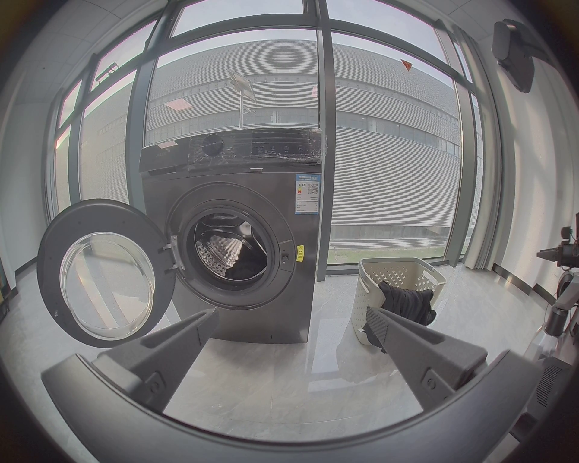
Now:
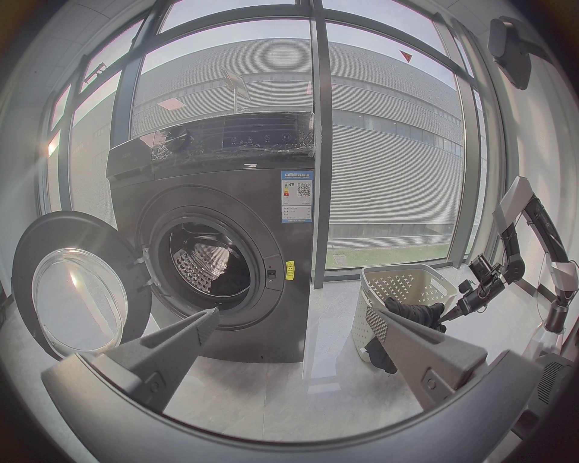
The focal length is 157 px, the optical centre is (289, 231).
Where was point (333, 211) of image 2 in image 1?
[336, 212]
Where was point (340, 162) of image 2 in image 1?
[343, 164]
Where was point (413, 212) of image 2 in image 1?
[410, 212]
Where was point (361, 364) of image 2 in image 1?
[360, 347]
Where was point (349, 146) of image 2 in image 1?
[352, 148]
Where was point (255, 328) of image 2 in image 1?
[267, 307]
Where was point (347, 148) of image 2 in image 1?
[350, 150]
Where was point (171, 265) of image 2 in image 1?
[194, 252]
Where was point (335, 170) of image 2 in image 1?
[339, 170]
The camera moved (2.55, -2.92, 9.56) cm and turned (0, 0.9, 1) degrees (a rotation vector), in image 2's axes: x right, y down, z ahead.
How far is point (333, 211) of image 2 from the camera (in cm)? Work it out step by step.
Match in image 1: (336, 212)
Lens distortion: small
Corrected for the turn = (336, 212) rotated by (0, -0.9, -1) degrees = (333, 211)
Shift in x = 333 - 333 = 0 px, too small to triangulate
Depth by eye ~ 99.8 cm
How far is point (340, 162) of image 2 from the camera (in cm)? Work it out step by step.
Match in image 1: (343, 164)
Lens distortion: small
Corrected for the turn = (343, 164) rotated by (0, -0.9, -1) degrees = (339, 163)
Shift in x = 339 - 340 = -1 px, too small to triangulate
Depth by eye ~ 89.2 cm
